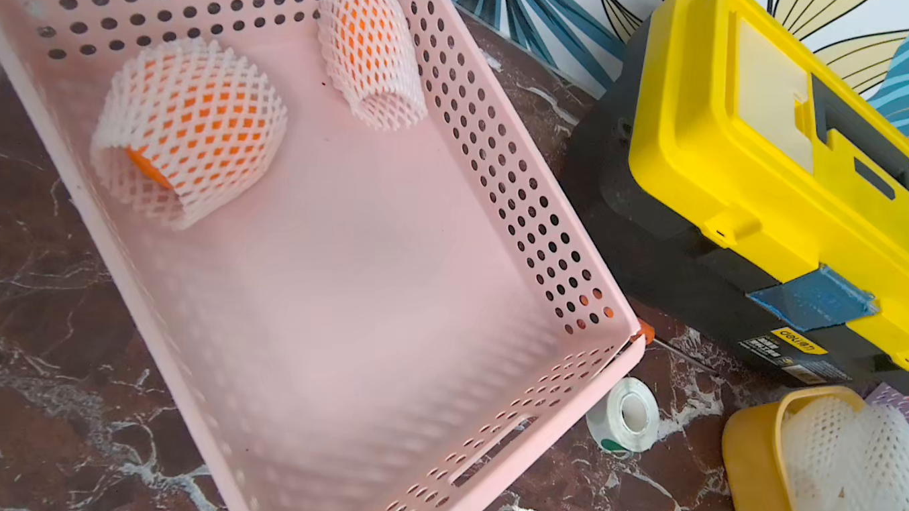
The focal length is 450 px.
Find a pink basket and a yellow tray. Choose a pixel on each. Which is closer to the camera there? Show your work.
Pink basket: at (386, 322), depth ≈ 32.1 cm
Yellow tray: at (753, 432), depth ≈ 39.3 cm
Compare the depths: 32.1 < 39.3
Answer: pink basket
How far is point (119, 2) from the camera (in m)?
0.256
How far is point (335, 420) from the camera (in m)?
0.287
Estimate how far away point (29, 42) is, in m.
0.242
